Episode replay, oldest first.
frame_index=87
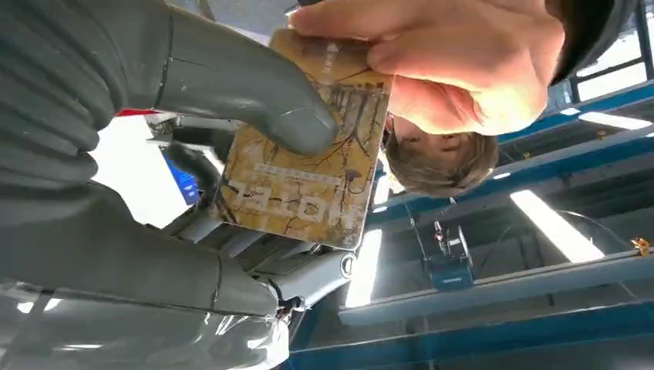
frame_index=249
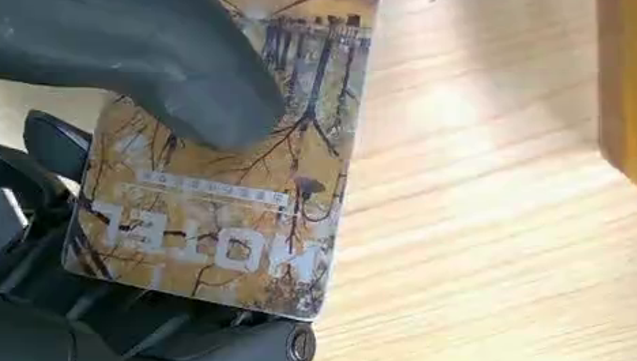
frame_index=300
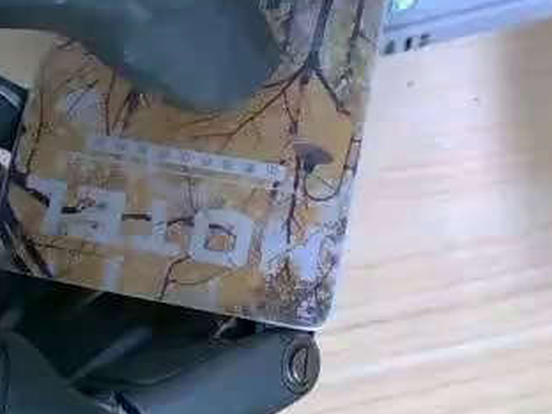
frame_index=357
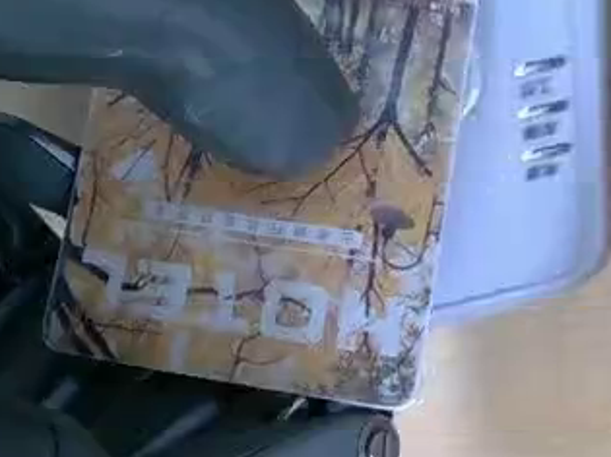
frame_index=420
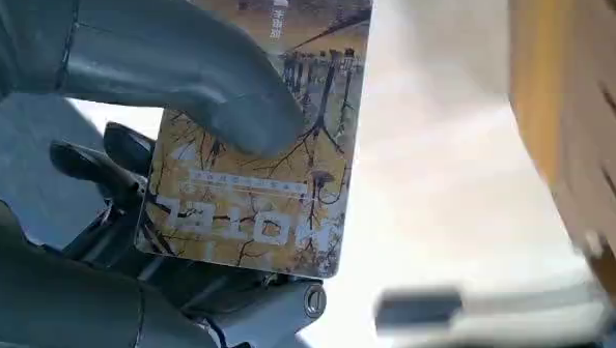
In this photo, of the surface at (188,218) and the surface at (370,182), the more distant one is the surface at (370,182).
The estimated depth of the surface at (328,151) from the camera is twelve centimetres.
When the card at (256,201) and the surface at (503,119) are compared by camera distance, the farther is the surface at (503,119).
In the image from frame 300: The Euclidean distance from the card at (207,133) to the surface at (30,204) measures three centimetres.
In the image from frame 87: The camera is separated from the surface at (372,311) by two hundred sixty-six centimetres.
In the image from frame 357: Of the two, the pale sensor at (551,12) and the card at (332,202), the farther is the pale sensor.
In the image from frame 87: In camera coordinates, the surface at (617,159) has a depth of three hundred fifty-six centimetres.
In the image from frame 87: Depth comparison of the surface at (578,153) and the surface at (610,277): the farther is the surface at (578,153).
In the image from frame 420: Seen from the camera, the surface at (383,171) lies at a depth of twenty-eight centimetres.
